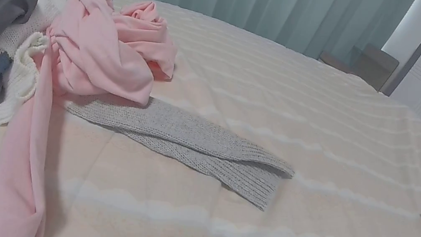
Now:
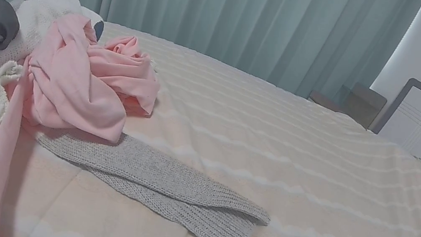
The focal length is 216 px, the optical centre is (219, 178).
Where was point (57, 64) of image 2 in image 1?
[85, 32]
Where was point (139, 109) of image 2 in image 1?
[160, 74]
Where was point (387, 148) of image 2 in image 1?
[399, 111]
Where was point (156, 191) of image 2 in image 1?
[190, 149]
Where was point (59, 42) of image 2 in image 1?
[82, 11]
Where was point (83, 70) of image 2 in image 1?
[112, 36]
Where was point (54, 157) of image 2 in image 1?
[86, 123]
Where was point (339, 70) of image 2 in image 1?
[350, 31]
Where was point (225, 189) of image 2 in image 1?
[252, 145]
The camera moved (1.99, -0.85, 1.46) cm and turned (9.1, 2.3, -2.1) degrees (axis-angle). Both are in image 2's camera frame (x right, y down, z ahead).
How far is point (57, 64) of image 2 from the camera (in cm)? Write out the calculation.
Match in image 1: (85, 32)
Lens distortion: too large to triangulate
Depth ≈ 14.4 cm
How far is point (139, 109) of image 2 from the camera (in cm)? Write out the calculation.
Match in image 1: (160, 74)
Lens distortion: too large to triangulate
Depth ≈ 27.2 cm
